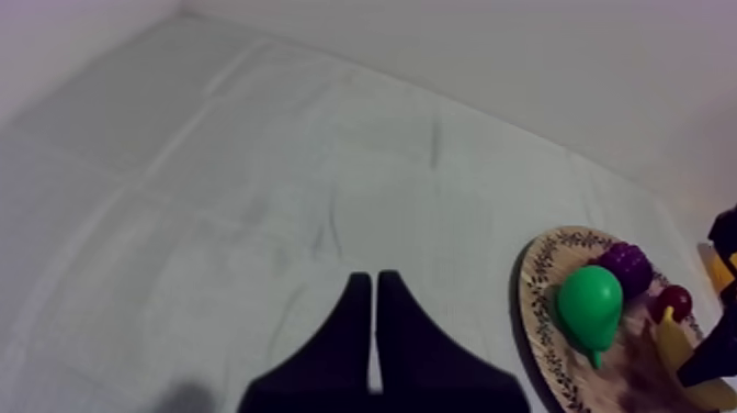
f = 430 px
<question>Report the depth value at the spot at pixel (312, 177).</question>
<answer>Roughly 17.2 in.</answer>
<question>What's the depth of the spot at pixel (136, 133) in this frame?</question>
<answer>Roughly 16.4 in.</answer>
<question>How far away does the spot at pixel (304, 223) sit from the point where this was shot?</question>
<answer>Roughly 15.3 in.</answer>
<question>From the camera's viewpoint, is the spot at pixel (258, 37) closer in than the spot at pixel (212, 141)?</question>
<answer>No.</answer>
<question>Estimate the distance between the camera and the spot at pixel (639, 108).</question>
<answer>Roughly 23.3 in.</answer>
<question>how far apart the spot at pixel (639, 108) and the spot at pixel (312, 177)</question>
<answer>Roughly 21.8 in.</answer>
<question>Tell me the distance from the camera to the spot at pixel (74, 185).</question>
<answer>Roughly 13.5 in.</answer>
